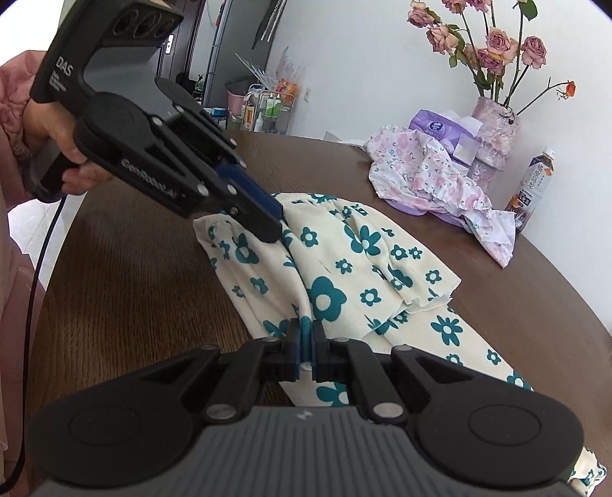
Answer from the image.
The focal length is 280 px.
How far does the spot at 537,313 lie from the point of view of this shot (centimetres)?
28.5 centimetres.
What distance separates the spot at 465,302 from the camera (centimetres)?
26.0 centimetres.
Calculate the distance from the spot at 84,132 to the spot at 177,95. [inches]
4.1 inches.
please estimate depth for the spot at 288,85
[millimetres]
1673 millimetres.
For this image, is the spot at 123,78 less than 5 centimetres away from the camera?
No.
